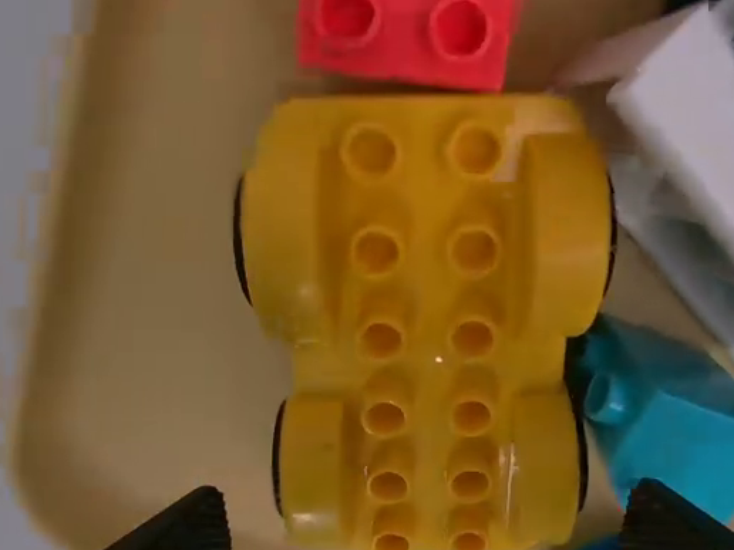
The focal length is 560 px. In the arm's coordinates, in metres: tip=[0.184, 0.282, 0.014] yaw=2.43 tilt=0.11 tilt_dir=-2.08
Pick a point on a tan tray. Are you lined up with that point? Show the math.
Tan tray: at (158, 384)
Going straight down, the gripper lands at: (428, 480)
Error right in the picture ≈ -0.066 m
Error up in the picture ≈ 0.003 m
Picture right, in the arm's axes = (cos(yaw), sin(yaw)) = (cos(2.43), sin(2.43)) = (-0.757, 0.653)
Picture up, in the arm's axes = (-sin(yaw), cos(yaw)) = (-0.653, -0.757)
Move = error right * picture right + error up * picture up = -0.066 * (-0.757, 0.653) + 0.003 * (-0.653, -0.757) = (0.048, -0.045) m
Goal = tip + move = (0.184, 0.282) + (0.048, -0.045) = (0.232, 0.237) m
Distance to move = sqrt(0.048^2 + (-0.045)^2) = 0.066 m
Lined up (within 0.02 m)? 0.066 >= 0.02, so no
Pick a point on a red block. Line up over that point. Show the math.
Red block: at (410, 23)
Going straight down, the gripper lands at: (428, 480)
Error right in the picture ≈ -0.002 m
Error up in the picture ≈ 0.077 m
Picture right, in the arm's axes = (cos(yaw), sin(yaw)) = (cos(2.43), sin(2.43)) = (-0.757, 0.653)
Picture up, in the arm's axes = (-sin(yaw), cos(yaw)) = (-0.653, -0.757)
Move = error right * picture right + error up * picture up = -0.002 * (-0.757, 0.653) + 0.077 * (-0.653, -0.757) = (-0.049, -0.060) m
Goal = tip + move = (0.184, 0.282) + (-0.049, -0.060) = (0.135, 0.222) m
Distance to move = sqrt((-0.049)^2 + (-0.060)^2) = 0.077 m
Lined up already (within 0.02 m)? 0.077 >= 0.02, so no
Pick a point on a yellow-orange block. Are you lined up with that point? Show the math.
Yellow-orange block: at (427, 235)
Going straight down, the gripper lands at: (428, 480)
Error right in the picture ≈ 0.000 m
Error up in the picture ≈ 0.046 m
Picture right, in the arm's axes = (cos(yaw), sin(yaw)) = (cos(2.43), sin(2.43)) = (-0.757, 0.653)
Picture up, in the arm's axes = (-sin(yaw), cos(yaw)) = (-0.653, -0.757)
Move = error right * picture right + error up * picture up = 0.000 * (-0.757, 0.653) + 0.046 * (-0.653, -0.757) = (-0.030, -0.035) m
Goal = tip + move = (0.184, 0.282) + (-0.030, -0.035) = (0.154, 0.247) m
Distance to move = sqrt((-0.030)^2 + (-0.035)^2) = 0.046 m
Lined up (within 0.02 m)? 0.046 >= 0.02, so no
